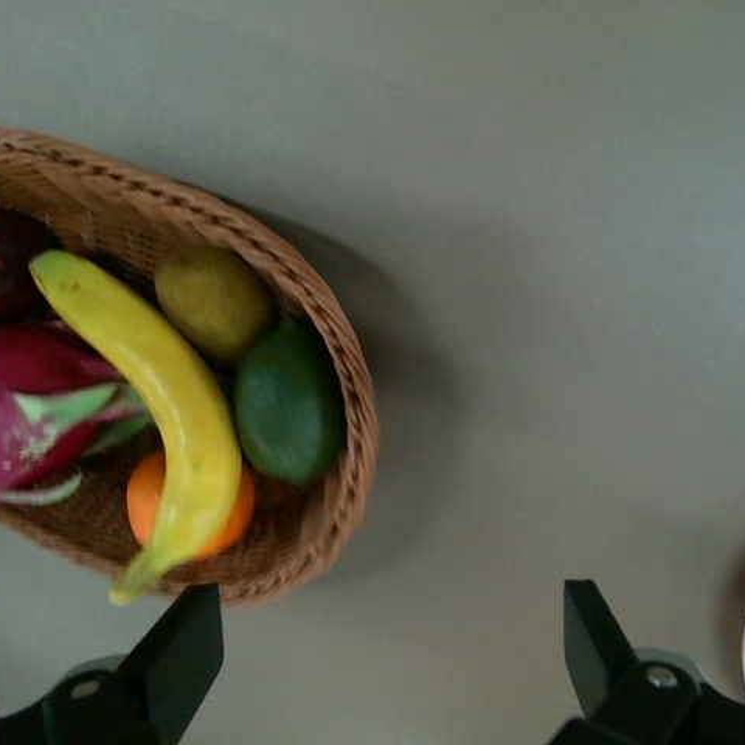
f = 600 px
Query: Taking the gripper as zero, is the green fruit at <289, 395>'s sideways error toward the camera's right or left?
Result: left
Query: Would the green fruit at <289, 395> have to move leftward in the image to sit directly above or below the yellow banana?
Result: yes
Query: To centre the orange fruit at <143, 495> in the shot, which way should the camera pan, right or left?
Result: left
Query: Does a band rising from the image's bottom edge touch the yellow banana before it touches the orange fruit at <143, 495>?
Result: no
